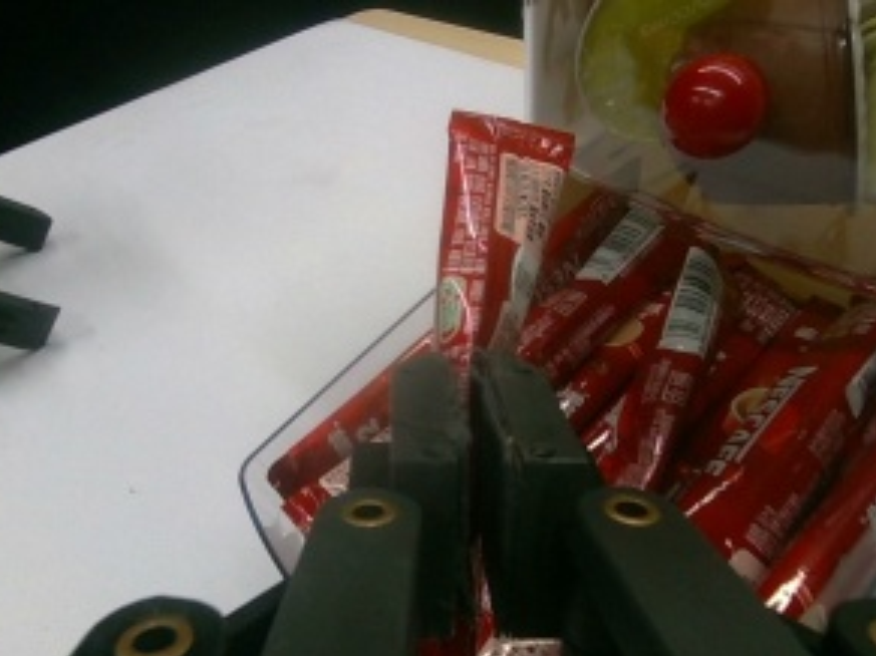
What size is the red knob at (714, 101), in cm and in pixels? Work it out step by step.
True size ≈ 1.7 cm
Opposite edges: (714, 55), (714, 157)
Apparent size = 157 − 55 = 102 px
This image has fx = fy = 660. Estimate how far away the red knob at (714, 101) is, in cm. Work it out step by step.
Distance from the camera = focal length × true size / apparent size = 660 × 1.7 / 102 = 11.0 cm
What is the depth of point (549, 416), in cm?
8.4
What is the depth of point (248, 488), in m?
0.165
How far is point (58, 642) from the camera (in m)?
0.205
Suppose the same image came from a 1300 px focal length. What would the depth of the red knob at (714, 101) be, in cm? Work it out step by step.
Distance from the camera = focal length × true size / apparent size = 1300 × 1.7 / 102 = 21.7 cm
